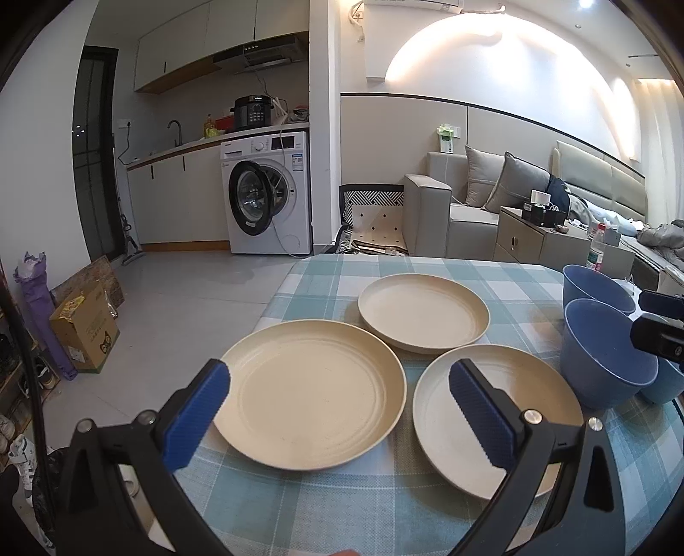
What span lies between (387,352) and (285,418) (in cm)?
12.9

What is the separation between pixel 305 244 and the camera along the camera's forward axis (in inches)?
68.58

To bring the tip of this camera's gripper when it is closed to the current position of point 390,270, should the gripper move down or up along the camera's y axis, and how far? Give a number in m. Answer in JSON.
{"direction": "up", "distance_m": 0.062}

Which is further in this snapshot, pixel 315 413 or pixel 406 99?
pixel 406 99

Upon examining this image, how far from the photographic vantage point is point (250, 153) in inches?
57.85

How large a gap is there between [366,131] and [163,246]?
6.703 ft

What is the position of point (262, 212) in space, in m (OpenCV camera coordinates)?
(-0.487, -0.451, 1.573)

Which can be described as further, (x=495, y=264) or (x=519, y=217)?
(x=519, y=217)

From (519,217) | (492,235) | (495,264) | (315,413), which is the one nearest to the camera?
(315,413)

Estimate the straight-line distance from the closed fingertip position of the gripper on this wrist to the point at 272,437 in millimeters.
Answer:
142

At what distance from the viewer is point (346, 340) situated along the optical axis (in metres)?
0.31

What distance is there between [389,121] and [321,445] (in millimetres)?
2162

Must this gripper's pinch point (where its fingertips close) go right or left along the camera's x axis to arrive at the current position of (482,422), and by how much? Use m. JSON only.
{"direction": "right", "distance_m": 0.051}

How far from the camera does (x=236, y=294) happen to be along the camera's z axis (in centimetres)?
136.8

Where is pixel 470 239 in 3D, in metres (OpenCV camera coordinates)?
(0.755, -0.257, 1.359)

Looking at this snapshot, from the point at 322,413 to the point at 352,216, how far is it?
6.729 ft

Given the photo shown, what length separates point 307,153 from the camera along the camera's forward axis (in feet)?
4.91

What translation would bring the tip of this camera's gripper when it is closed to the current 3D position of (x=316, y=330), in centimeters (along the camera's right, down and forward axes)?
(-2.9, 2.3, 19.5)

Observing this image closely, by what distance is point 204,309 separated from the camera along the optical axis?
1.23 m

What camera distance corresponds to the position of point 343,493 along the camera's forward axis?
0.16 m

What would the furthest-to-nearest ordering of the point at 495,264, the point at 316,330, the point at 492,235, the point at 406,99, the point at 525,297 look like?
the point at 406,99, the point at 492,235, the point at 495,264, the point at 525,297, the point at 316,330

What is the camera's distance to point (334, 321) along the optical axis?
325mm

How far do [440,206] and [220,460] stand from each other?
1428 millimetres

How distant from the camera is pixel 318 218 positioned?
5.569ft

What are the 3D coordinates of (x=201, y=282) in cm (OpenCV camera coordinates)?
(-87.0, -1.0, 148.9)

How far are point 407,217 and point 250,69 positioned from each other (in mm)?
1889

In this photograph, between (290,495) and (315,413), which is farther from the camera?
(315,413)
